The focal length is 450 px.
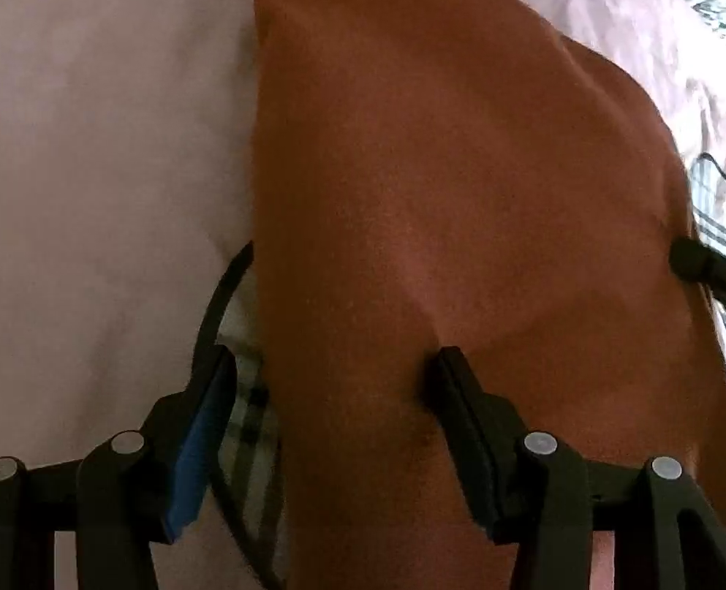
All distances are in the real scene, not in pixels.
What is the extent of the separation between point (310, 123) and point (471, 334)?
0.079m

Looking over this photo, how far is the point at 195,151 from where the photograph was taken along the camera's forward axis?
0.143 m

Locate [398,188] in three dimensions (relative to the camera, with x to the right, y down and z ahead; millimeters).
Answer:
(11, -31, 127)

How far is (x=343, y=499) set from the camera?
0.103m

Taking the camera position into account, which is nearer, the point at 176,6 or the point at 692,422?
the point at 176,6

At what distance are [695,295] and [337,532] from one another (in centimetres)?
20.8

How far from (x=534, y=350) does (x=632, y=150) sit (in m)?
0.118

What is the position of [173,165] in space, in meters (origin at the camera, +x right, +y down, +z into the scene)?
(-0.064, -0.043, 0.139)

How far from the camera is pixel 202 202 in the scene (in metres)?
0.141

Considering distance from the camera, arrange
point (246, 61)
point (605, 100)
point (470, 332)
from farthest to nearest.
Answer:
point (605, 100) > point (246, 61) > point (470, 332)

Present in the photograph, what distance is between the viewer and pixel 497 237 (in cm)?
14.3

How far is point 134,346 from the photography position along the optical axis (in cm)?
12.5

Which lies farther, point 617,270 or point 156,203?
point 617,270

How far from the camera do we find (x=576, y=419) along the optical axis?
0.146 m

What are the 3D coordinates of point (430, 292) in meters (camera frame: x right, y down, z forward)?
(0.019, 0.000, 0.125)

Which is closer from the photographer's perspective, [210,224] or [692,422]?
[210,224]

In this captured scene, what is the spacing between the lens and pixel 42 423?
0.108 meters

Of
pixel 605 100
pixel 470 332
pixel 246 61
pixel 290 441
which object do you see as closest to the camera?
pixel 290 441

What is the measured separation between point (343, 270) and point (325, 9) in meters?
0.094

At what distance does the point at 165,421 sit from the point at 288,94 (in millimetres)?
98

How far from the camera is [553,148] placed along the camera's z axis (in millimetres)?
161

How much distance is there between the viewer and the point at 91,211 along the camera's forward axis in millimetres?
125
